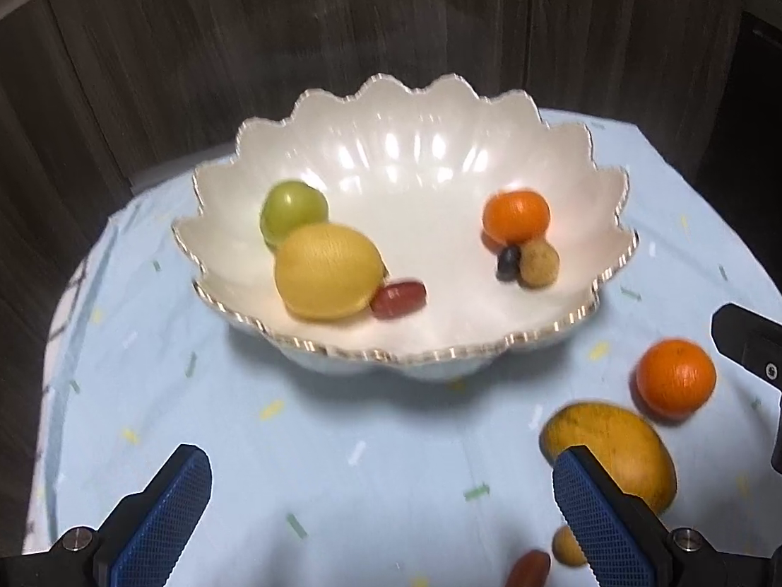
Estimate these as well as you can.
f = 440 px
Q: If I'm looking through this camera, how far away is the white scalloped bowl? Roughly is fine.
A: 0.34 meters.
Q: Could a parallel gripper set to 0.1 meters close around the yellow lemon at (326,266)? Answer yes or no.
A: Yes.
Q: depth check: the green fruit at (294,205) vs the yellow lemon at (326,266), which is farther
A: The green fruit.
